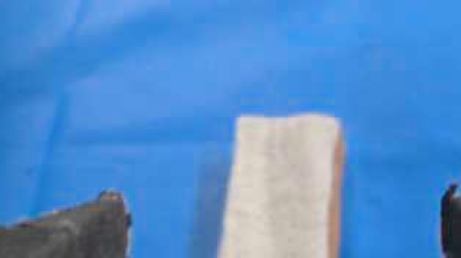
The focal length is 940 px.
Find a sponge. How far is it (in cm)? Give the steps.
Position in the image: (279, 211)
Edges: (223, 211), (339, 215)
Span in pixels = √((339 − 223)² + (215 − 211)²) = 116 px
Real span ≈ 5.7 cm
Distance from the camera = focal length × real span / span in pixels = 940 × 5.7 / 116 = 46.2 cm
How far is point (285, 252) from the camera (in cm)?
43.8
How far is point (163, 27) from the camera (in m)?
0.592
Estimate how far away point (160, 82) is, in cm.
56.0
